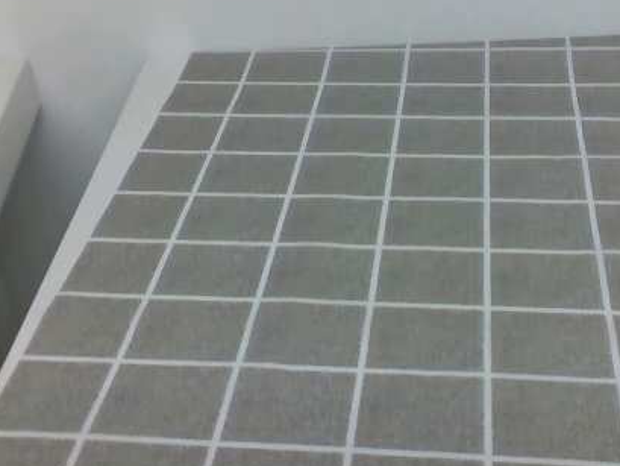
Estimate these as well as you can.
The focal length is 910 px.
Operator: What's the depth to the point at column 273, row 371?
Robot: approx. 14.3 inches
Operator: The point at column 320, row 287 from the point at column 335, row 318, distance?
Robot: approx. 0.8 inches
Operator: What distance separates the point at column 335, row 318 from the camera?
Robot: approx. 15.2 inches
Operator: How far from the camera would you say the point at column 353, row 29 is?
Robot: approx. 22.6 inches
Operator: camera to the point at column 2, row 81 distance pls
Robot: approx. 23.2 inches
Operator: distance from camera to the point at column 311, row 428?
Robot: approx. 13.4 inches
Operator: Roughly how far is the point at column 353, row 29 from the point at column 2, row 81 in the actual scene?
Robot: approx. 8.8 inches
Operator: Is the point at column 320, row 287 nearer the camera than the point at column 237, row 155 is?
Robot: yes
